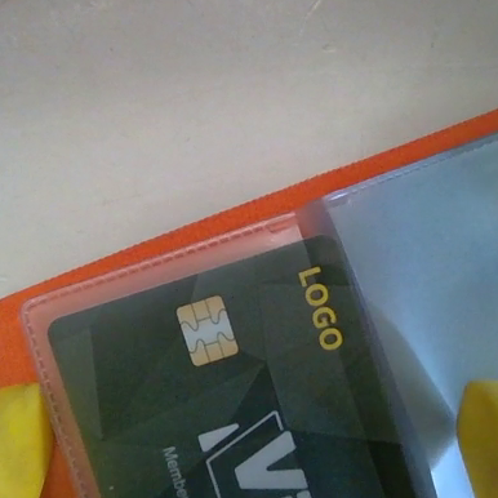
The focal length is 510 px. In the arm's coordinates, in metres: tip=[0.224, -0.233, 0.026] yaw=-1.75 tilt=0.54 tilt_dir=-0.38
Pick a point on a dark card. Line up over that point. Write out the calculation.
Dark card: pixel (221, 387)
Spot straight below the gripper: (253, 406)
Error right in the picture ≈ -0.006 m
Error up in the picture ≈ 0.004 m
Picture right, in the arm's axes = (cos(yaw), sin(yaw)) = (cos(-1.75), sin(-1.75)) = (-0.178, -0.984)
Picture up, in the arm's axes = (-sin(yaw), cos(yaw)) = (0.984, -0.178)
Move = error right × picture right + error up × picture up = -0.006 × (-0.178, -0.984) + 0.004 × (0.984, -0.178) = (0.005, 0.005) m
Target = tip + move = (0.224, -0.233) + (0.005, 0.005) = (0.229, -0.228) m
Distance to move = √(0.005² + 0.005²) = 0.007 m
Lined up already (within 0.02 m)? 0.007 < 0.02, so yes
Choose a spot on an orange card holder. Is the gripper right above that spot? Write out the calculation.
Orange card holder: pixel (155, 259)
Spot straight below the gripper: (253, 406)
Error right in the picture ≈ -0.018 m
Error up in the picture ≈ 0.028 m
Picture right, in the arm's axes = (cos(yaw), sin(yaw)) = (cos(-1.75), sin(-1.75)) = (-0.178, -0.984)
Picture up, in the arm's axes = (-sin(yaw), cos(yaw)) = (0.984, -0.178)
Move = error right × picture right + error up × picture up = -0.018 × (-0.178, -0.984) + 0.028 × (0.984, -0.178) = (0.031, 0.013) m
Target = tip + move = (0.224, -0.233) + (0.031, 0.013) = (0.255, -0.220) m
Distance to move = √(0.031² + 0.013²) = 0.034 m
Lined up (within 0.02 m)? 0.034 ≥ 0.02, so no
